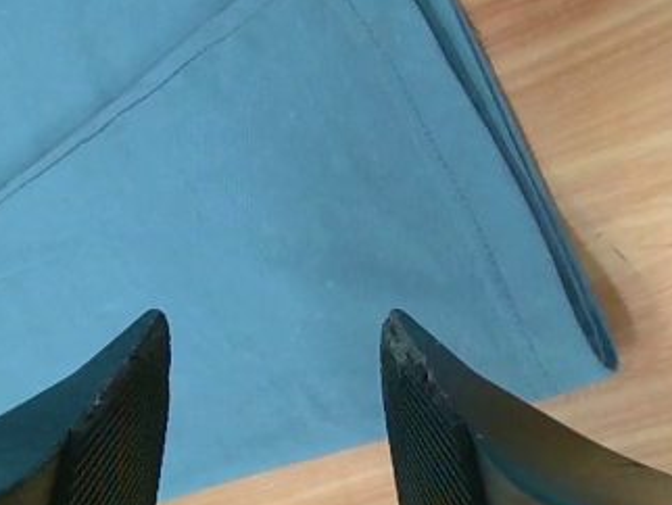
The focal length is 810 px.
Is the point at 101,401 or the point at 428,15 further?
the point at 428,15

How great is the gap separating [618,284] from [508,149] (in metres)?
0.05

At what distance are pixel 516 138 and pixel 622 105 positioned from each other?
0.096 feet

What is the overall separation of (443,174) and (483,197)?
13mm

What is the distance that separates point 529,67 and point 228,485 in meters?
0.19

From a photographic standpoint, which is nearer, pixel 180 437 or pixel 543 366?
pixel 543 366

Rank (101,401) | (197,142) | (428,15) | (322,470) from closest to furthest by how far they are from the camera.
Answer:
1. (101,401)
2. (428,15)
3. (197,142)
4. (322,470)

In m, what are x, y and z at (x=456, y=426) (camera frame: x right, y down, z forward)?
(0.014, 0.020, 0.094)

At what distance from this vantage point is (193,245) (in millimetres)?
283

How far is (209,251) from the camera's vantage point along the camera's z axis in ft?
0.92

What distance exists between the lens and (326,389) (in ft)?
0.92

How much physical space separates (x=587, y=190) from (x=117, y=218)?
162 millimetres

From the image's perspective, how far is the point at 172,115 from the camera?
27.1cm

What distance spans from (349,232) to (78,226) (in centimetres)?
10.9

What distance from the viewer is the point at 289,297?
0.28 m

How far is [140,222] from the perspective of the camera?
289mm

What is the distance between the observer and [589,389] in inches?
9.75

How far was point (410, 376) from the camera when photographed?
12.0cm

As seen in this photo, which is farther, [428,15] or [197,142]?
[197,142]

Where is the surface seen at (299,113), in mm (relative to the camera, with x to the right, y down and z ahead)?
(-12, -44, 253)

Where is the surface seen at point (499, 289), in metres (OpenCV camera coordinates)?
(0.049, 0.011, 0.246)

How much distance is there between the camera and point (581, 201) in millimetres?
232

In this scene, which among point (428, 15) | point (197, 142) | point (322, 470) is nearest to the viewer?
point (428, 15)
